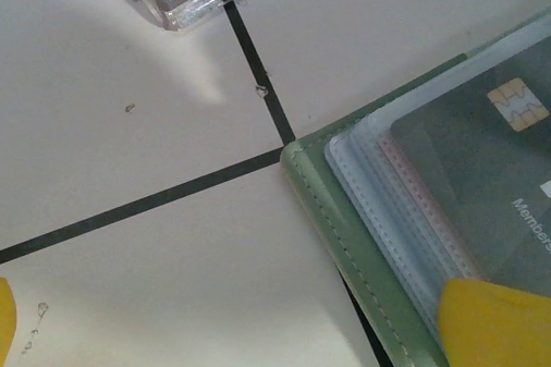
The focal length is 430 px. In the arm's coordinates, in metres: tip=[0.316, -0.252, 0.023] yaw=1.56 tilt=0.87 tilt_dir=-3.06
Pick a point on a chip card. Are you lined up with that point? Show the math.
Chip card: pixel (504, 175)
Going straight down, the gripper lands at: (232, 304)
Offset right in the picture ≈ 0.066 m
Offset up in the picture ≈ 0.027 m
Picture right, in the arm's axes = (cos(yaw), sin(yaw)) = (cos(1.56), sin(1.56)) = (0.011, 1.000)
Picture up, in the arm's axes = (-sin(yaw), cos(yaw)) = (-1.000, 0.011)
Move = offset right × picture right + offset up × picture up = 0.066 × (0.011, 1.000) + 0.027 × (-1.000, 0.011) = (-0.026, 0.066) m
New position = tip + move = (0.316, -0.252) + (-0.026, 0.066) = (0.290, -0.186) m
Length of the move = √((-0.026)² + 0.066²) = 0.071 m
Lined up (within 0.02 m)? 0.071 ≥ 0.02, so no
